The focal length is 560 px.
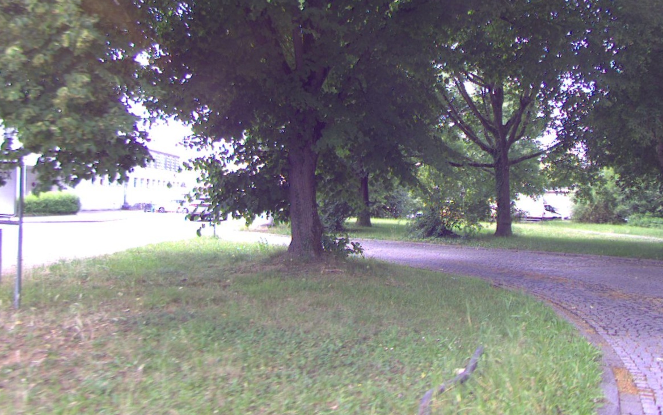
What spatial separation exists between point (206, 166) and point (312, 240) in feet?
8.64

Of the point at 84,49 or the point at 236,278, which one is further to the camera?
the point at 236,278

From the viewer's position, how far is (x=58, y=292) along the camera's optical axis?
23.8 ft

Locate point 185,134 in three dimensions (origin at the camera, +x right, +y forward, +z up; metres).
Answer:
(-3.06, 11.71, 1.48)

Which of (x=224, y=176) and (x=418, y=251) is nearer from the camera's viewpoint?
(x=224, y=176)

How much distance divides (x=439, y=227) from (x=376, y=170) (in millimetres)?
10982

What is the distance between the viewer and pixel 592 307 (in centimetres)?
770

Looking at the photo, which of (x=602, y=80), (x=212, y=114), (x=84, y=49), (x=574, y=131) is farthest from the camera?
(x=574, y=131)

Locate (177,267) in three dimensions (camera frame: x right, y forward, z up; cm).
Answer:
(-270, 990, -100)

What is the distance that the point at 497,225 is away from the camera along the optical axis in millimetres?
23541

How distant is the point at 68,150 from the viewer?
485cm

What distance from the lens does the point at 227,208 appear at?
10174 mm

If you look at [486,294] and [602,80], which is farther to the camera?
[602,80]

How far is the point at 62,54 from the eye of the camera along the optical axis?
4925mm

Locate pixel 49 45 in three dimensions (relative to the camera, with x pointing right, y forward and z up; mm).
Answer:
(-2353, 4660, 1301)

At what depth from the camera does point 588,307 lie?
7741 mm

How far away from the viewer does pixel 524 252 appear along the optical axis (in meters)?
15.2

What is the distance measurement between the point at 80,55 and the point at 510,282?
782cm

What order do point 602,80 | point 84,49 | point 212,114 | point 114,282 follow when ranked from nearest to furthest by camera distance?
point 84,49 → point 114,282 → point 212,114 → point 602,80

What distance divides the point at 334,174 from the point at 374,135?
1.38m

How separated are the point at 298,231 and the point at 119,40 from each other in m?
5.71

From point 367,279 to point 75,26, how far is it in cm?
526

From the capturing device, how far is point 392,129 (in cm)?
1002
